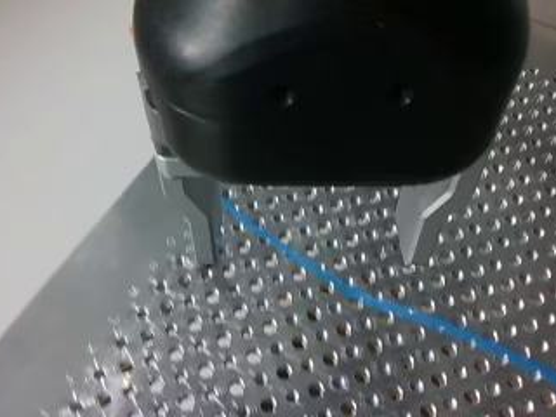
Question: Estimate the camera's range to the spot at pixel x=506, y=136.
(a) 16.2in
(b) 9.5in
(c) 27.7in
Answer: (a)

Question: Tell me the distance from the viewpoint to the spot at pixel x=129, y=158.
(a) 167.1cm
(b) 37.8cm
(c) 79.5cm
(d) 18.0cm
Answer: (b)

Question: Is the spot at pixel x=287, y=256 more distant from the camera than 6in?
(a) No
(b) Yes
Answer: (b)

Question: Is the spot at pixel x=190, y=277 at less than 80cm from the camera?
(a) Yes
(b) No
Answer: (a)

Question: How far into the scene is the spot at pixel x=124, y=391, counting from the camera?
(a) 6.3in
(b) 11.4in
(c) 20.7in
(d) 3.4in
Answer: (b)

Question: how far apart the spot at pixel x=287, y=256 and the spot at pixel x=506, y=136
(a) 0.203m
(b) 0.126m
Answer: (a)

